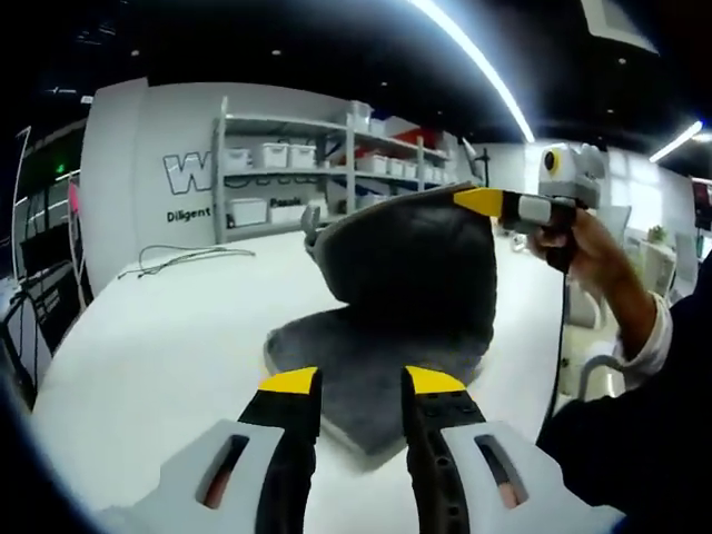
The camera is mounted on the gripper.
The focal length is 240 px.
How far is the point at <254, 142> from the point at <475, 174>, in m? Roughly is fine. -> about 2.42 m
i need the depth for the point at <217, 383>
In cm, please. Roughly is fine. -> about 18 cm
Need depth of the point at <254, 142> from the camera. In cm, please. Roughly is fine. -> about 231 cm
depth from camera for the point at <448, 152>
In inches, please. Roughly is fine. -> about 177 in
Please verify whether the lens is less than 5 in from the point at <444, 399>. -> yes
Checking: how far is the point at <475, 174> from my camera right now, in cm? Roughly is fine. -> about 183 cm
